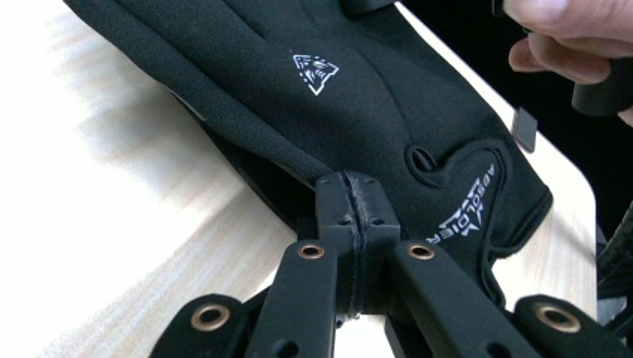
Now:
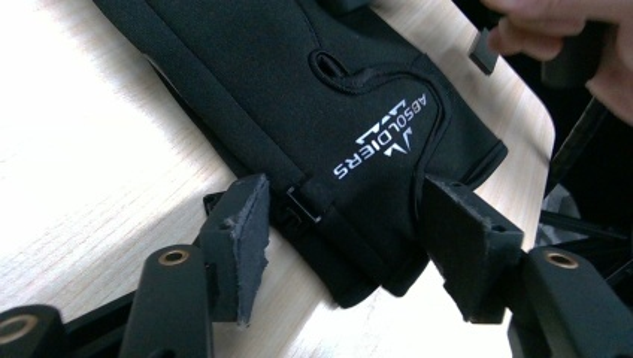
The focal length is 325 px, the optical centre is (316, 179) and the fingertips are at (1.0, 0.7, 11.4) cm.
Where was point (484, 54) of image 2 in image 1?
[525, 134]
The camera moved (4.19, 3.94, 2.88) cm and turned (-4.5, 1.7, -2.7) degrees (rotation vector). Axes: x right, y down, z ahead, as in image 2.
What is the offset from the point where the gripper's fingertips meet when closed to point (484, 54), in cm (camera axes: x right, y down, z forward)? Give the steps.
Match in image 1: (525, 134)
Lens distortion: small
With the camera's turn undone = (525, 134) rotated by (4.5, -1.7, 2.7) degrees = (517, 118)
Disparity in y = 118 − 54 = 64 px
Pixels from centre = 118 − 179 = -61 px
Depth = (focal length × move down − pixels from centre × move ahead) ÷ disparity = (325 × 3.94 − (-61) × 2.88) ÷ 64 = (1280.5 − (-175.68)) ÷ 64 = 1456.18 ÷ 64 = 22.8 cm
Right of the camera = (x − centre x) × depth ÷ focal length = (484 − 316) × 22.8 ÷ 325 = 11.8 cm
Down from the camera = (y − centre y) × depth ÷ focal length = (54 − 179) × 22.8 ÷ 325 = -8.8 cm
Offset = (right, down, depth) − fingertips = (11.8, -8.8, 22.8) − (1.0, 0.7, 11.4) = (10.8, -9.5, 11.4) cm
Between the fingers? no
